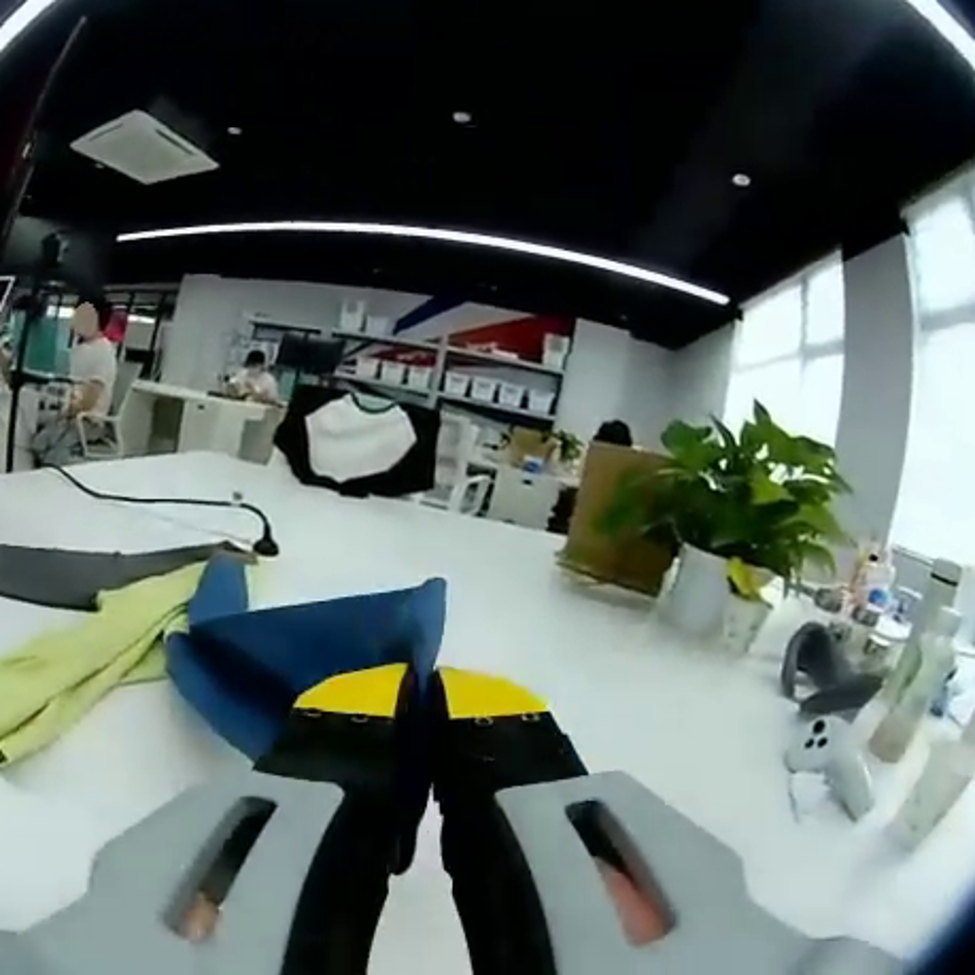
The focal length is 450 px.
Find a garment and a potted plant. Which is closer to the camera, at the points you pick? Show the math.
Garment: at (345, 445), depth ≈ 123.1 cm
Potted plant: at (746, 495), depth ≈ 48.9 cm
Compare the depths: 48.9 < 123.1
Closer to the camera: potted plant
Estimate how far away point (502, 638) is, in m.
0.483
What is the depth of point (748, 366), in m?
3.099
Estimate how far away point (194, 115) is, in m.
1.923
